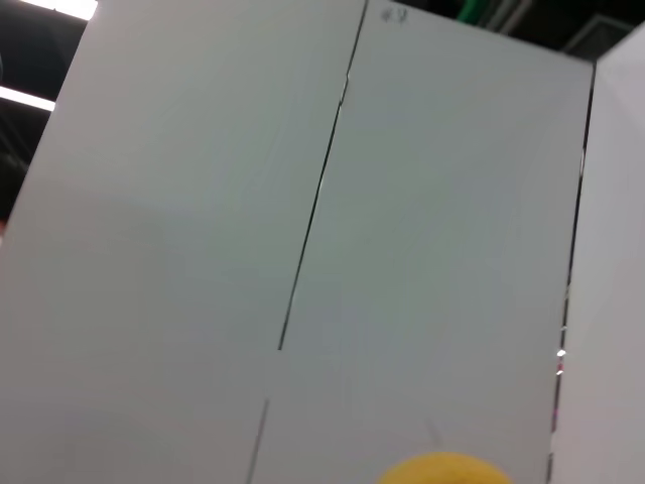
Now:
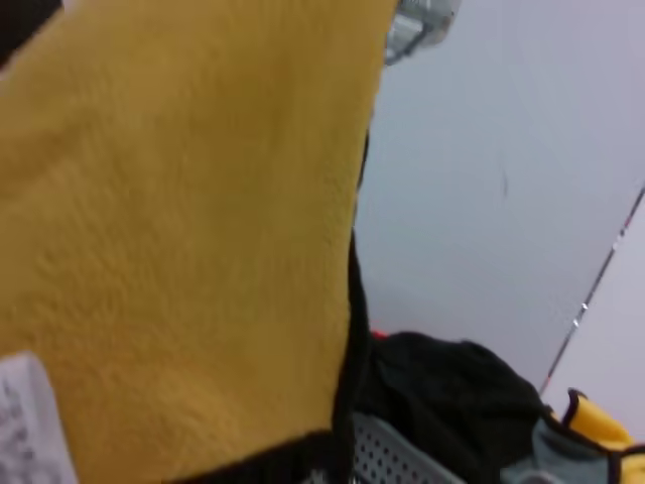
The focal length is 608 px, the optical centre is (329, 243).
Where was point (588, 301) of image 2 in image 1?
out of view
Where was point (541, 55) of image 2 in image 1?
[433, 324]
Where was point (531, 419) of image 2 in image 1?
out of view
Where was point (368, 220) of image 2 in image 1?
out of view
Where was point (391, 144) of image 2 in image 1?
[324, 428]
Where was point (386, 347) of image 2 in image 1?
out of view
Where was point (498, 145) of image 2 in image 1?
[417, 408]
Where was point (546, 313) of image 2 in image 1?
out of view
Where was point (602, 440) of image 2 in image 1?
out of view
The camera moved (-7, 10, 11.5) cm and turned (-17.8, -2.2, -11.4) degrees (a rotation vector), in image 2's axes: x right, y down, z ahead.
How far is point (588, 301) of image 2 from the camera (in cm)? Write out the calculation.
In image 1: out of view, so can't triangulate
Estimated depth ≈ 73.4 cm
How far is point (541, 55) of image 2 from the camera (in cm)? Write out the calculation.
In image 1: (433, 324)
Lens distortion: small
Corrected for the turn = (433, 324) rotated by (17.8, 2.2, 11.4) degrees = (458, 156)
Shift in y = 156 − 55 = 101 px
Pixels from centre = 156 − 243 = -87 px
Depth = (focal length × move down − pixels from centre × move ahead) ÷ shift = (608 × 10 − (-87) × 11.5) ÷ 101 = (6080 − (-1000.5)) ÷ 101 = 7080.5 ÷ 101 = 70.1 cm
